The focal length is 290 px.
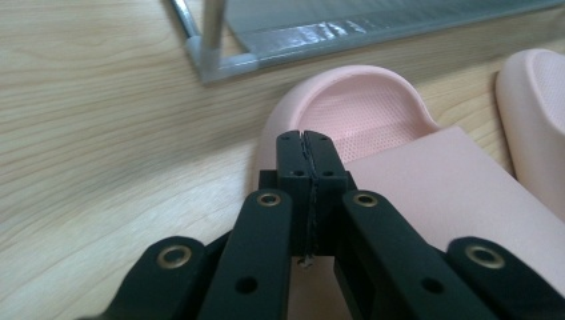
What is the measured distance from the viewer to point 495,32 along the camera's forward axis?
28.6cm

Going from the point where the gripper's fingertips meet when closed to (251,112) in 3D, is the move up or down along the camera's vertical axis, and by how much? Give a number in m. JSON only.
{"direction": "up", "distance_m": 0.029}

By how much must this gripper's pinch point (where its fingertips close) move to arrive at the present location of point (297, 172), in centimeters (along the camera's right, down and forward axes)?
(-0.5, 0.2, -2.4)

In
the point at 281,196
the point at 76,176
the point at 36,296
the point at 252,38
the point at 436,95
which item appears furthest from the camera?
the point at 436,95

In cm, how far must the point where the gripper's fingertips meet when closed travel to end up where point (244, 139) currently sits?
5.8

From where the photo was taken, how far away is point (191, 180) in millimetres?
141

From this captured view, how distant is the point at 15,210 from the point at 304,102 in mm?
131

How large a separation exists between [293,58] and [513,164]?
17.5 cm

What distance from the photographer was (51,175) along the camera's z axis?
12.4 centimetres

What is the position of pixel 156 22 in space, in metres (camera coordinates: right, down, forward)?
(-0.076, -0.083, 0.173)

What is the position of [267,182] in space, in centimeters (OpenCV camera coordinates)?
(-0.5, 0.7, 9.5)

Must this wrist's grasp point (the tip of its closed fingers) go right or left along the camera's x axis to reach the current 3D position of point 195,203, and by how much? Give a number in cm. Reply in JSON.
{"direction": "left", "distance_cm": 5.1}

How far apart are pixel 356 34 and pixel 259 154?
5.12 inches

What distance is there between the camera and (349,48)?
0.21 meters

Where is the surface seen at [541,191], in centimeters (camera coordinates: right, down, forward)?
(16.6, 2.0, 18.4)

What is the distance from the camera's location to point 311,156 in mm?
98

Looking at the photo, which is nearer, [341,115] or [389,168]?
[389,168]

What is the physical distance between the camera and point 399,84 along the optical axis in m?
0.17

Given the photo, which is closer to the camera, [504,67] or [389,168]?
[389,168]

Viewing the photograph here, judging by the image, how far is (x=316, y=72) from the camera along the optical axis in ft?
0.64

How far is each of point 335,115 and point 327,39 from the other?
0.228ft

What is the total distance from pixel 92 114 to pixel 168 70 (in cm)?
4.6

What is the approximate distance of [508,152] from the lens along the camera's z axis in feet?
0.71

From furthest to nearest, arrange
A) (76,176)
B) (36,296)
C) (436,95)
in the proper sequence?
(436,95)
(76,176)
(36,296)

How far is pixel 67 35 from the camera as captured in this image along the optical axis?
0.15 metres

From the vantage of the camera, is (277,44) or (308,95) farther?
(277,44)

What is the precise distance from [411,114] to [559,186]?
10.1cm
